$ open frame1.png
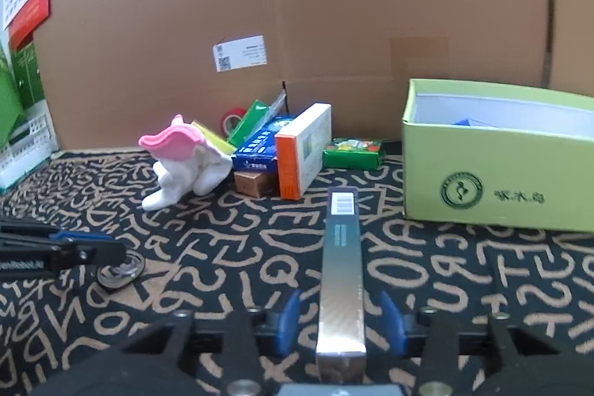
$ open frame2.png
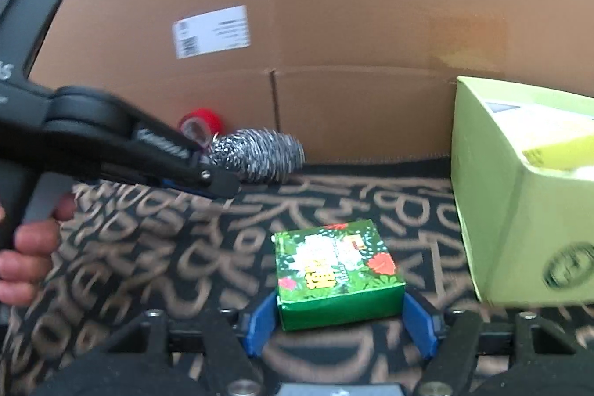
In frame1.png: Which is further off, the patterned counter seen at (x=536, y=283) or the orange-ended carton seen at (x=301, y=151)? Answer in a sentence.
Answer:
The orange-ended carton is further.
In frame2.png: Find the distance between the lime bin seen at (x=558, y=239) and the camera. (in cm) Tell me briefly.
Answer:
Looks like 13.0cm.
